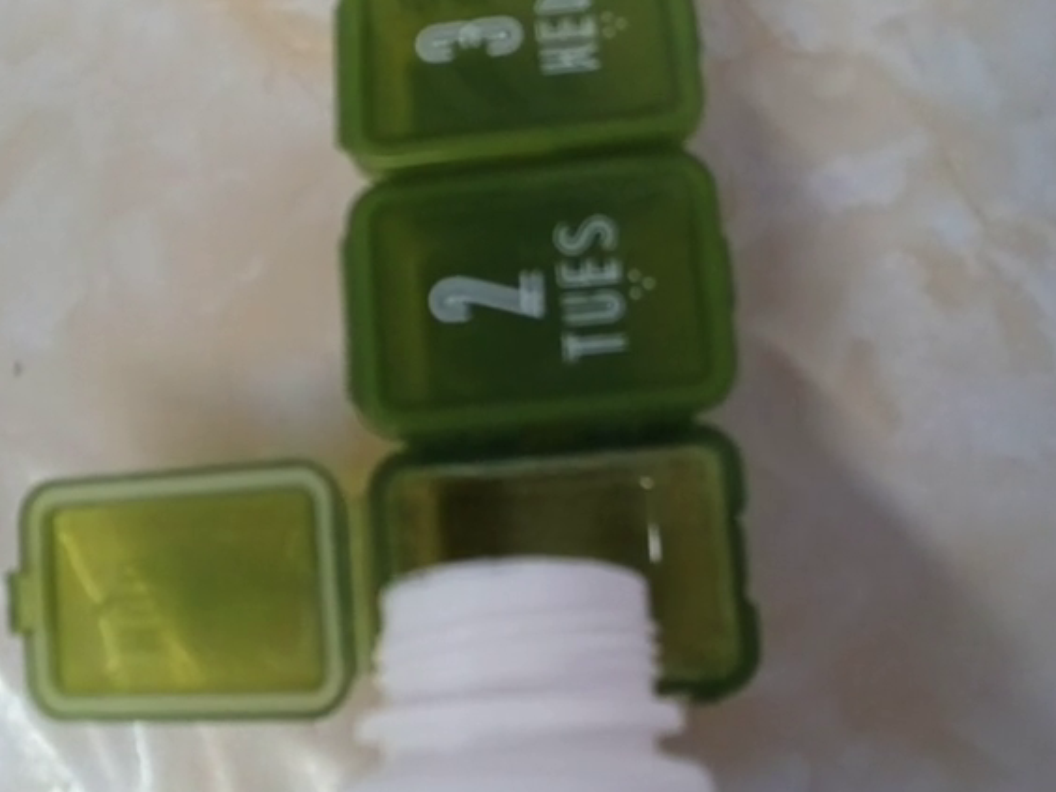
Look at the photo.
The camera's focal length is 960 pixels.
- Is the lid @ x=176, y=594 less than 1 cm wide?
- No.
- Someone wants to drag the white pill bottle to the lid. Do they drag it right or left in the picture?
- Left.
- Horizontally, relative to the green pill organizer @ x=482, y=55, is the lid left or right in the picture?
- Left.
- To get the green pill organizer @ x=482, y=55 onto the white pill bottle, is the required image direction down or up?
- Down.
- In image coordinates, must the lid move up or down to reach the green pill organizer @ x=482, y=55?
- Up.
